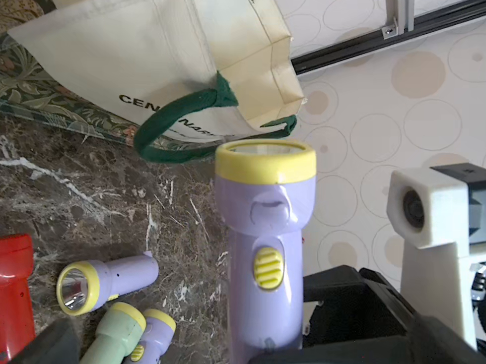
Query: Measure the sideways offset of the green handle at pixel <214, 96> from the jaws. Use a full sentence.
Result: Measured sideways from the fingers, the position of the green handle at pixel <214, 96> is 1.9 centimeters left.
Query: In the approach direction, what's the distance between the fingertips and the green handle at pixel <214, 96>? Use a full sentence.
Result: Counting only the direction the gripper points, the green handle at pixel <214, 96> is ahead of the jaw tips by 16.8 centimeters.
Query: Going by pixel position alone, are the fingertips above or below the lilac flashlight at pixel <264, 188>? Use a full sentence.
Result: In the 2D image, the fingertips are below the lilac flashlight at pixel <264, 188>.
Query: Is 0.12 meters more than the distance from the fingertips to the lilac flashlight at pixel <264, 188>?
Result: yes
